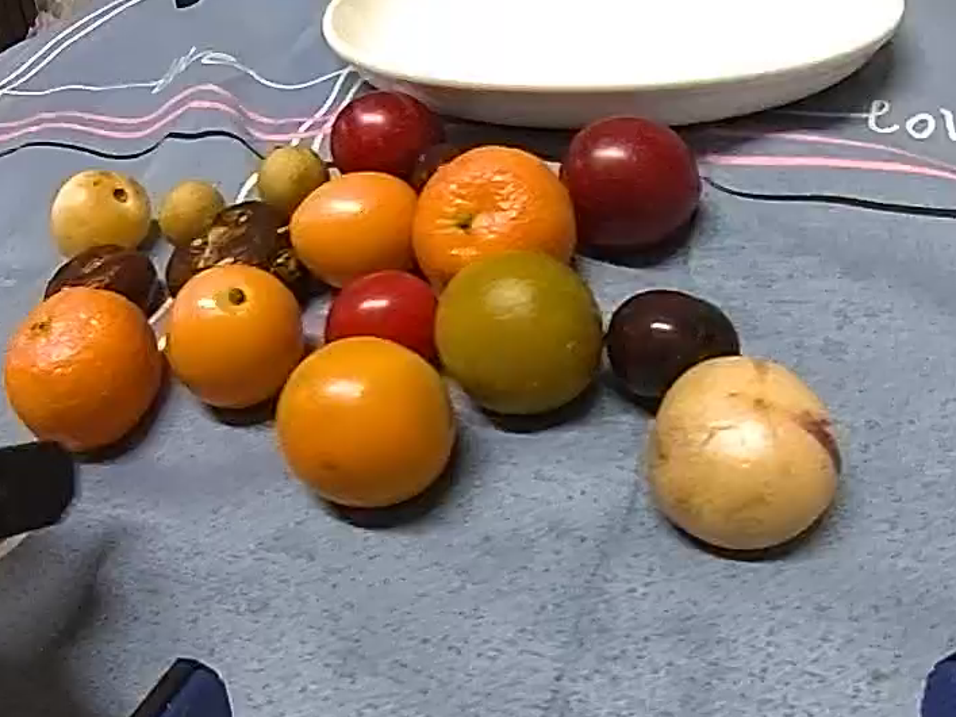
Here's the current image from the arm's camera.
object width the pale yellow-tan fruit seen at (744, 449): 0.038 m
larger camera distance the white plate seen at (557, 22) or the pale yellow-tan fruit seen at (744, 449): the white plate
